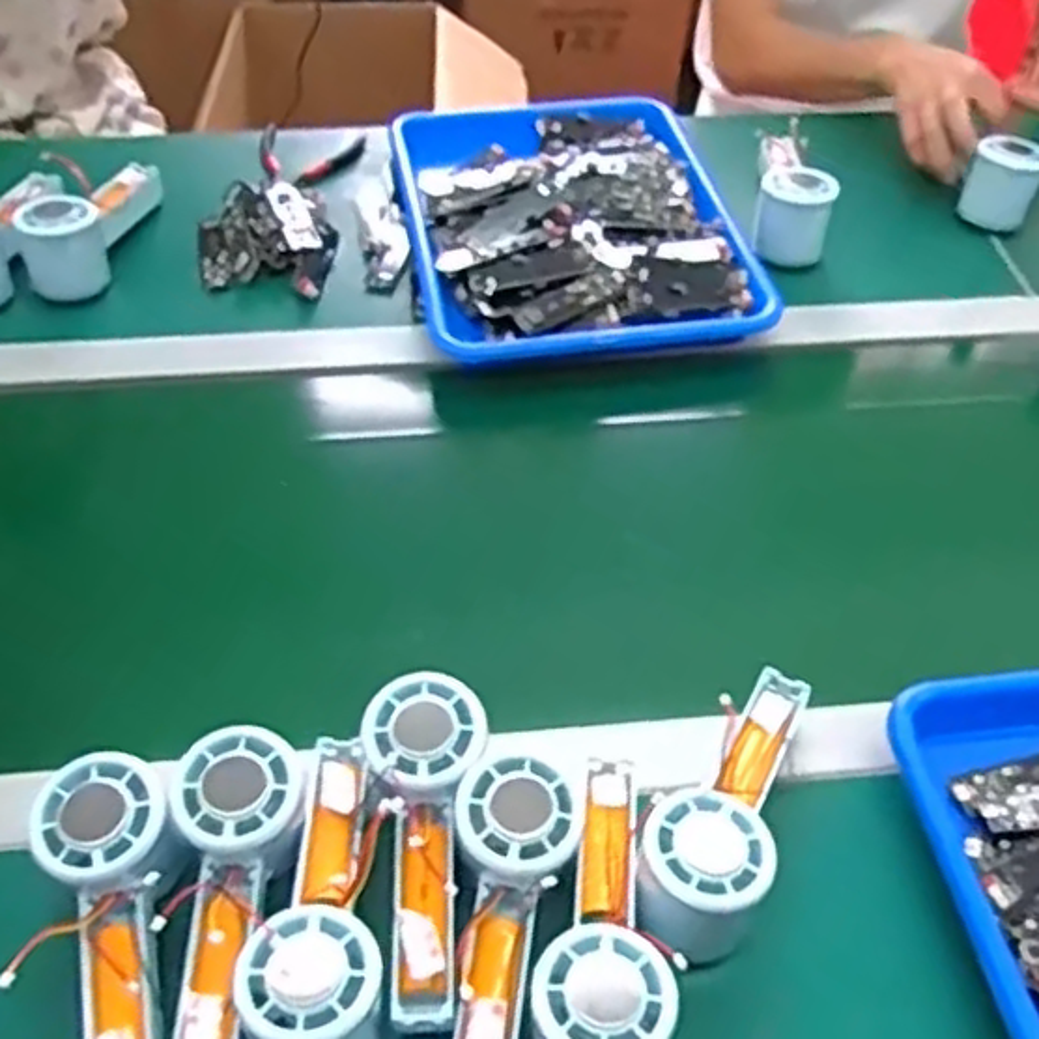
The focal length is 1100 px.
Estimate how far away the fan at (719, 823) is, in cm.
52.5
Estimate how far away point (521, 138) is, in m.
0.846
